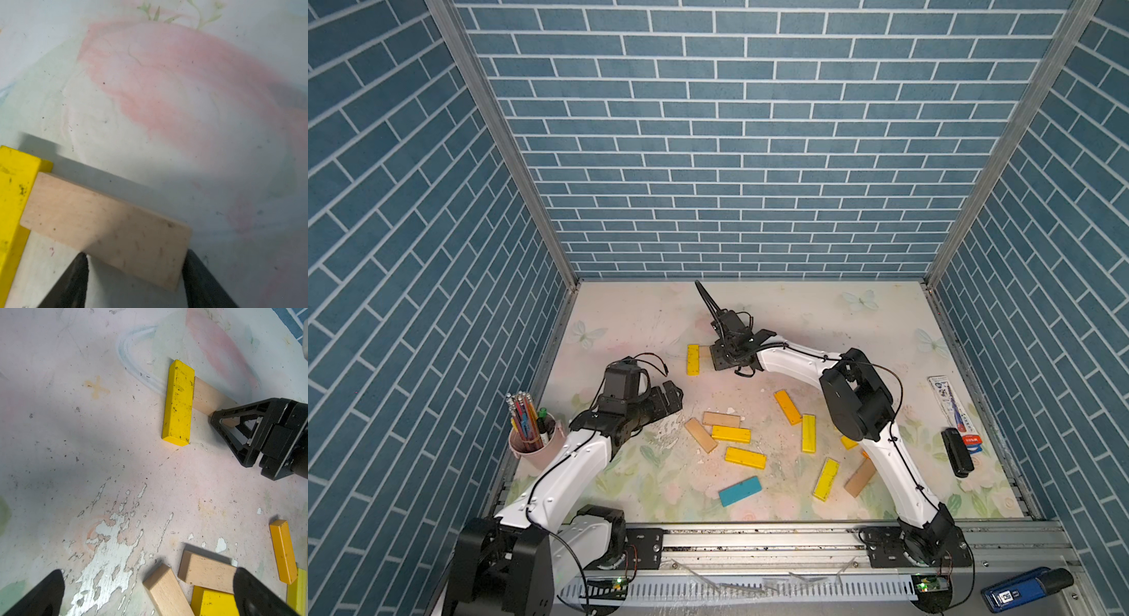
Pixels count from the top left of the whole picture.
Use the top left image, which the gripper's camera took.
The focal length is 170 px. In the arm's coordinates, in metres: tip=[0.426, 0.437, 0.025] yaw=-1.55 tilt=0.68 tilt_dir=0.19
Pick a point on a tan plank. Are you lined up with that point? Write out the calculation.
Tan plank: at (105, 226)
Spot straight below the gripper: (130, 257)
Gap right in the picture ≈ -0.011 m
Gap up in the picture ≈ 0.016 m
Picture right, in the arm's axes = (cos(yaw), sin(yaw)) = (cos(-1.55), sin(-1.55)) = (0.021, -1.000)
Picture up, in the arm's axes = (-sin(yaw), cos(yaw)) = (1.000, 0.021)
Move = gap right · picture right + gap up · picture up = -0.011 · (0.021, -1.000) + 0.016 · (1.000, 0.021) = (0.016, 0.011) m
Target = tip + move = (0.426, 0.437) + (0.016, 0.011) = (0.442, 0.448) m
Length of the move = √(0.016² + 0.011²) = 0.019 m
Lined up (within 0.02 m)? 0.019 < 0.02, so yes
